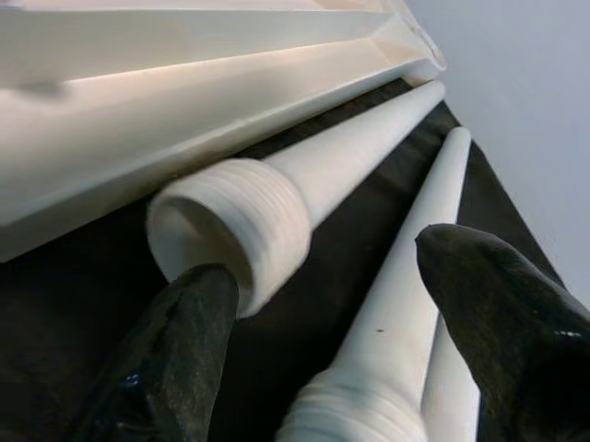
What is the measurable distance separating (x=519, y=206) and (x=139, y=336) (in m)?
0.570

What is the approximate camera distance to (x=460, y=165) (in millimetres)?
341

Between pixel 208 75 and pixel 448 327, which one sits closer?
pixel 448 327

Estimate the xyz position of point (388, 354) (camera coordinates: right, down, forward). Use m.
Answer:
(0.033, 0.050, 0.134)

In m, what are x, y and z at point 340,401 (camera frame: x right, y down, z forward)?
(0.013, 0.055, 0.111)

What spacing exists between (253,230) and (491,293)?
62mm

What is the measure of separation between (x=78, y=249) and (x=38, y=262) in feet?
0.035

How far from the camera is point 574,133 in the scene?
476 mm

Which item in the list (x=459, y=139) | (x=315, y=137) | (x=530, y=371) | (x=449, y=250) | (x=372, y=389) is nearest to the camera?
(x=530, y=371)

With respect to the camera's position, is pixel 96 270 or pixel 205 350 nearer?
pixel 205 350

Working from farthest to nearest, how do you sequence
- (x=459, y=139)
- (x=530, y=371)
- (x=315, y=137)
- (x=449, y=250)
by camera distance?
1. (x=459, y=139)
2. (x=315, y=137)
3. (x=449, y=250)
4. (x=530, y=371)

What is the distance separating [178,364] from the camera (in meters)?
0.066

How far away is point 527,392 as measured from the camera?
0.200 feet

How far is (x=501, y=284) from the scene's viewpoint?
0.067m

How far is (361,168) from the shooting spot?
19.1cm

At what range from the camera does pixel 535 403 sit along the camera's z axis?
0.060m

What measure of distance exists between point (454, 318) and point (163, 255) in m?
0.081

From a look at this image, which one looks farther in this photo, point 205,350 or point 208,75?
point 208,75

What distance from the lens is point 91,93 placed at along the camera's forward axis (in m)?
0.138

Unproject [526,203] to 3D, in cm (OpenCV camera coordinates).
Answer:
(32.0, -1.8, 51.7)

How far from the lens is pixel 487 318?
0.229 feet

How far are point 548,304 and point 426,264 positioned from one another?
1.37 inches

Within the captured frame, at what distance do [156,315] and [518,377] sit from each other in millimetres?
65
